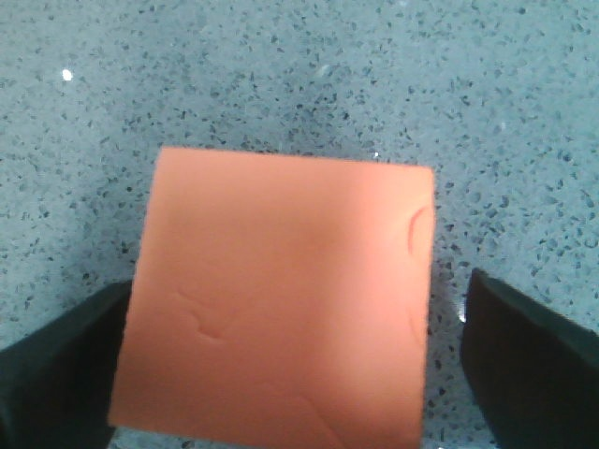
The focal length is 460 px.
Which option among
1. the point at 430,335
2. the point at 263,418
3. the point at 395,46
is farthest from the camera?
the point at 395,46

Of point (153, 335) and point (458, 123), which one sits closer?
point (153, 335)

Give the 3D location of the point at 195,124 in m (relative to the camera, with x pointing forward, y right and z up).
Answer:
(0.169, -0.039, 0.029)

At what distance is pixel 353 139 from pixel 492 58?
56 mm

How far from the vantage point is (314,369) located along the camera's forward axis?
0.090m

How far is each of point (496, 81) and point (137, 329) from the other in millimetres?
138

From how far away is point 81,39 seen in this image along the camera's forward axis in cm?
18.2

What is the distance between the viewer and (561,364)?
2.82 inches

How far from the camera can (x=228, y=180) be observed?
0.328ft

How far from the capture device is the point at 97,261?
0.534 ft

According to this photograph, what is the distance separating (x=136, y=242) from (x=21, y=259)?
0.043 meters

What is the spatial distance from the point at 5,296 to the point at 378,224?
0.468 feet

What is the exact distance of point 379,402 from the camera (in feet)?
0.288

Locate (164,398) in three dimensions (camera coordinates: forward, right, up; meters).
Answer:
(0.091, -0.027, -0.038)

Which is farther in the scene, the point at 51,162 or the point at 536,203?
the point at 51,162

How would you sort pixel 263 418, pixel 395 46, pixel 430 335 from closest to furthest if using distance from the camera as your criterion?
pixel 263 418
pixel 430 335
pixel 395 46

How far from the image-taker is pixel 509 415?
0.086m

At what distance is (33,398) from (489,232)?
5.17 inches

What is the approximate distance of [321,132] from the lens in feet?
0.534

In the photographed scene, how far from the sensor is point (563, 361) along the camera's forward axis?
0.233 ft

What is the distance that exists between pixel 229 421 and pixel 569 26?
0.165 m

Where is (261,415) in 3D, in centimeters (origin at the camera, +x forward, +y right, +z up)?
(8.9, -0.7, -4.1)
